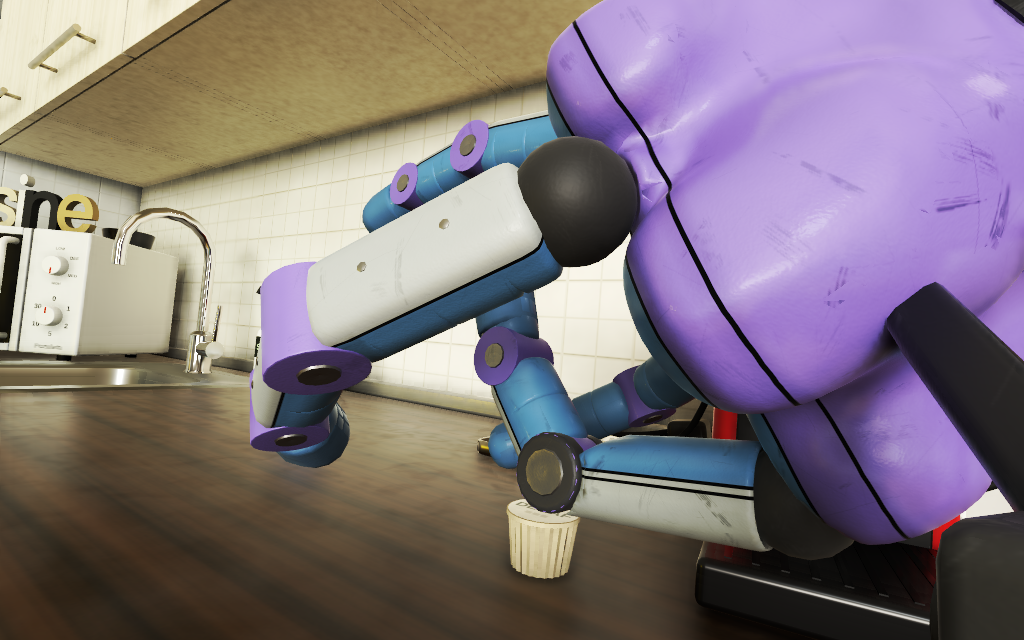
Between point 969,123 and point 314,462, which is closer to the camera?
point 969,123

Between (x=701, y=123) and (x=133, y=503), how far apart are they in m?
0.349

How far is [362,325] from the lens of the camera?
3.69 inches

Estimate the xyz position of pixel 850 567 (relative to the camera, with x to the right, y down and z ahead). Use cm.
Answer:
(14.6, 10.7, 21.7)

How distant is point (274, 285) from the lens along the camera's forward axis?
10.4 cm

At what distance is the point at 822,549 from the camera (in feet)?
0.327

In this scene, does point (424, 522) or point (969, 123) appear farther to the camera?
point (424, 522)

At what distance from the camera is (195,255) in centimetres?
131.1

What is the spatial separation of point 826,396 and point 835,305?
0.106ft

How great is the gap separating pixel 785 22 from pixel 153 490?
0.385m

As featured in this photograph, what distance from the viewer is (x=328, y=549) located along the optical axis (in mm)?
248

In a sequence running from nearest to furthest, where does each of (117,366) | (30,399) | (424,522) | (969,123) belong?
1. (969,123)
2. (424,522)
3. (30,399)
4. (117,366)

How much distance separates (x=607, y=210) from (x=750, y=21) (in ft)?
0.160

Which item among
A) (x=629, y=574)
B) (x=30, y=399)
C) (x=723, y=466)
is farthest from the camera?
(x=30, y=399)

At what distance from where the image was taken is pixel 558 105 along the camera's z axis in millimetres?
100

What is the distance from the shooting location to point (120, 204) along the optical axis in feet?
4.930

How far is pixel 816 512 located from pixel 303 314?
0.106 m

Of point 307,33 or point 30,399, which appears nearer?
point 30,399

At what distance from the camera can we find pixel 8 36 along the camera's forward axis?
1.202 metres

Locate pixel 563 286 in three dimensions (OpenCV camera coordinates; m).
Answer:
(0.071, -0.046, 0.689)

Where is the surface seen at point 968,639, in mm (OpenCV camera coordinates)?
(31, 22, 34)

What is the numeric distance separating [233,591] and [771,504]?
206 millimetres

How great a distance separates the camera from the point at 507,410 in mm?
156
